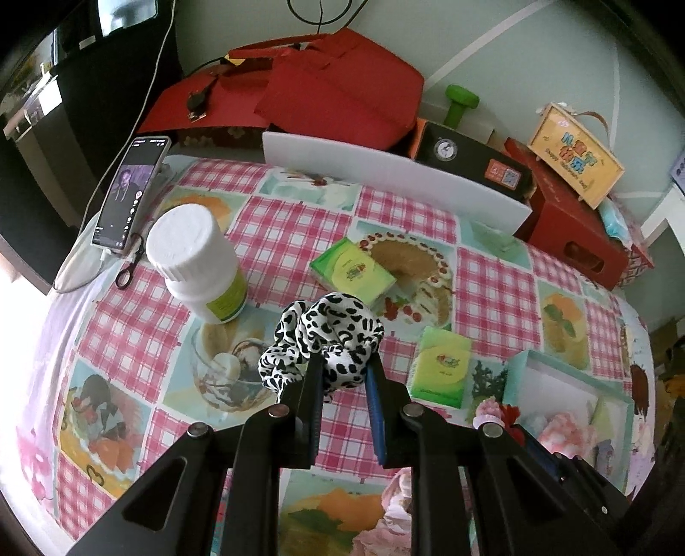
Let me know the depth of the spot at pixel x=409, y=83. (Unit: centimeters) 32.5
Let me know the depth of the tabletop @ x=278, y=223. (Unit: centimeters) 26.6
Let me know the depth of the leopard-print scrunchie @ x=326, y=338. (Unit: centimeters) 11.7
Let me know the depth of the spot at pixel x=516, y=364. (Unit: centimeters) 20.3
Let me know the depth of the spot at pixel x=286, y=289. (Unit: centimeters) 23.7
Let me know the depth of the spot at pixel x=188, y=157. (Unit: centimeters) 31.7
